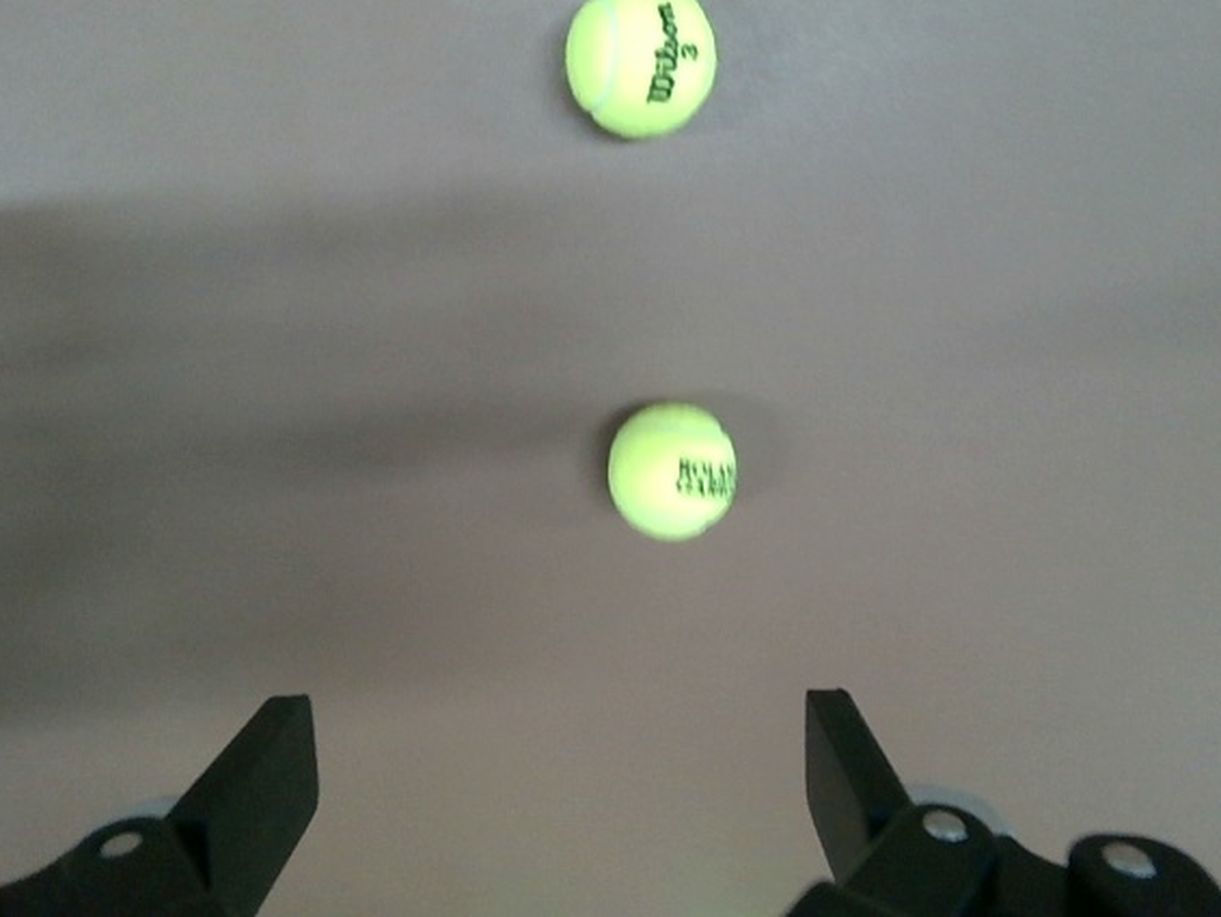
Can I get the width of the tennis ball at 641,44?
6.5 centimetres
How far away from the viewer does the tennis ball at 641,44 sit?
35.4 centimetres
